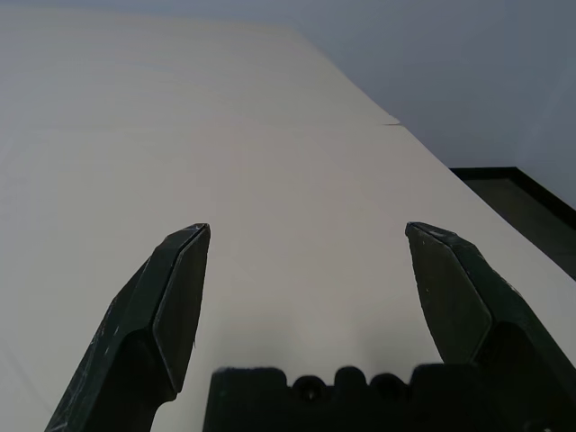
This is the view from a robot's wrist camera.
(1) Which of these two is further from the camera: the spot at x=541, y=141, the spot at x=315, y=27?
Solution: spot at x=541, y=141
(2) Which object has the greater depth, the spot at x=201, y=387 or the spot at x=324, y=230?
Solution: spot at x=324, y=230
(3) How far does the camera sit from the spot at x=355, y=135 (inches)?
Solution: 16.0
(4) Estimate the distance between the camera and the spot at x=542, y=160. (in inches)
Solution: 62.7
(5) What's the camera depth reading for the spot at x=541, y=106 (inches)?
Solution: 55.5
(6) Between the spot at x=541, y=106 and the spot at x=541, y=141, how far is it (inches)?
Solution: 8.4
